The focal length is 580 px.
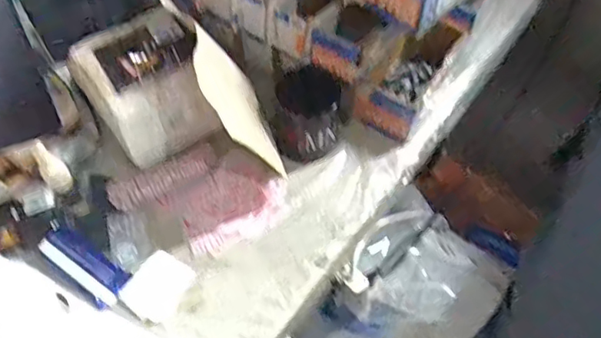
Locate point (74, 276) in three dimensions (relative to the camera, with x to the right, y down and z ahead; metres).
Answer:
(-0.254, 0.122, 0.653)

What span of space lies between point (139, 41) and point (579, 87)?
90.7 centimetres

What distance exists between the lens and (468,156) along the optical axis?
1483 mm

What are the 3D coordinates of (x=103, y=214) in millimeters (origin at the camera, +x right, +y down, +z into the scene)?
(-231, 54, 680)

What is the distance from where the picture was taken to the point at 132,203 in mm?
694

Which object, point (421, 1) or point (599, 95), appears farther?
point (599, 95)

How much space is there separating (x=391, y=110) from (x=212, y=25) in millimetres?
274

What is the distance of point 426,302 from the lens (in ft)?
2.712

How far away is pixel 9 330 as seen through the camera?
0.623 metres

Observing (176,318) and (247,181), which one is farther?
(247,181)

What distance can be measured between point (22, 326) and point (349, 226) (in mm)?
380

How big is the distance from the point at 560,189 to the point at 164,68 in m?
0.999

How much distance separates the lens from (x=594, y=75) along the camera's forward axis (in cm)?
114.3

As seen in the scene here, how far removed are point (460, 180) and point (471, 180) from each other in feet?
0.105

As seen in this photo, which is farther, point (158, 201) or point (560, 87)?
point (560, 87)

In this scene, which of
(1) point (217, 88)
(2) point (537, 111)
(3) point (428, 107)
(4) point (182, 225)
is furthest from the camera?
(2) point (537, 111)

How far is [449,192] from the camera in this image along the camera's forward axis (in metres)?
1.567

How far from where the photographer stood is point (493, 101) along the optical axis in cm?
135.3

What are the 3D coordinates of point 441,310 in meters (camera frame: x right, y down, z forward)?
(0.200, 0.201, 0.820)

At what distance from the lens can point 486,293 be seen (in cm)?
81.6

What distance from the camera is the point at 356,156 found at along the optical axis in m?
0.761

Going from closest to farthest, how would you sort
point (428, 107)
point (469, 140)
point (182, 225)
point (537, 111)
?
1. point (182, 225)
2. point (428, 107)
3. point (537, 111)
4. point (469, 140)

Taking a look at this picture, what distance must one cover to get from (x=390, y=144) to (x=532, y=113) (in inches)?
26.07
